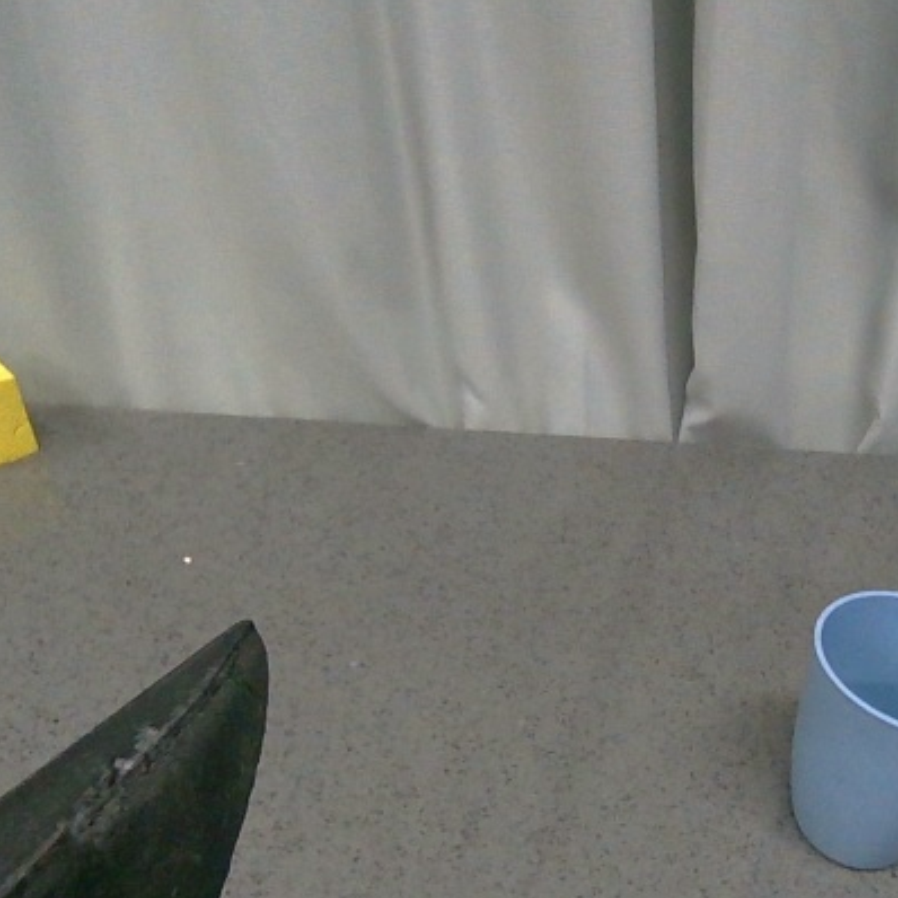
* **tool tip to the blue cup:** 277mm
